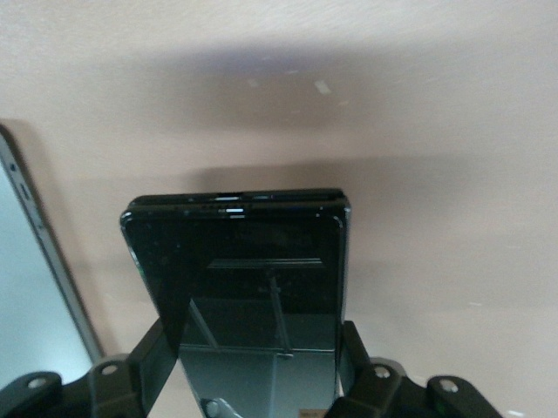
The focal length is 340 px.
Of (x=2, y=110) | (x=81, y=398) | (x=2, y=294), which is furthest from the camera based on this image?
(x=2, y=294)

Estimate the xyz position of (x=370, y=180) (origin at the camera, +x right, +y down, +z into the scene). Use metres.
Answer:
(0.039, -0.013, 0.148)

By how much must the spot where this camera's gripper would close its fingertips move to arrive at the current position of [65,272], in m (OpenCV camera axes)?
(-0.108, -0.026, 0.021)

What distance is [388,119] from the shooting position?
13.6cm

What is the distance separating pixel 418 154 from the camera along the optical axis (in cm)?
14.1

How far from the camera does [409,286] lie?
6.74 inches

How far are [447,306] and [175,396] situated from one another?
0.592 feet

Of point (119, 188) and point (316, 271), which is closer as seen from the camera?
point (316, 271)

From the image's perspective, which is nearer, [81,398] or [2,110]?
[81,398]

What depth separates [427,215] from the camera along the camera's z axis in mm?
153

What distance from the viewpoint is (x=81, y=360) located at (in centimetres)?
20.7

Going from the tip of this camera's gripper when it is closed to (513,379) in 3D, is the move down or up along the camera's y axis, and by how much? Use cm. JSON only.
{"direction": "down", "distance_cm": 3.8}

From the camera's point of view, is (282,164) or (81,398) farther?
(282,164)

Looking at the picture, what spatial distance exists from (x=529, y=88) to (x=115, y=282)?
0.698 feet

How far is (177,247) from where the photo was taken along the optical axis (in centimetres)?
11.5

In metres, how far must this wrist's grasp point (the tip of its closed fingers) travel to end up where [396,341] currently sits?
0.080

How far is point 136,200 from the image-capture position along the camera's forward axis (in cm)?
11.4

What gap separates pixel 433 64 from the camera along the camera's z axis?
0.414ft

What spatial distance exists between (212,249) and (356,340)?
0.067 m

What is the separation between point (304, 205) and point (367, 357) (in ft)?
0.200

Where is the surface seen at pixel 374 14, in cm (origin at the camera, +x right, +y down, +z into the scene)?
(3.4, -7.1, 12.1)

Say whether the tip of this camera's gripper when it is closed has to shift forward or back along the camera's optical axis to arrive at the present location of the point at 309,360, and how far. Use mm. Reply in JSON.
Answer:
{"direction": "back", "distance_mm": 25}

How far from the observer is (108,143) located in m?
0.150

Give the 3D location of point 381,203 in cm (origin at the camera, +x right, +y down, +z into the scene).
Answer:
(4.5, -0.3, 15.2)

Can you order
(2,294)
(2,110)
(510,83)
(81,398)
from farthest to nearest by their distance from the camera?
(2,294), (2,110), (510,83), (81,398)

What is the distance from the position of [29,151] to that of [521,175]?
0.720ft

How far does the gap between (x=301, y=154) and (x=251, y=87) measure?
34 mm
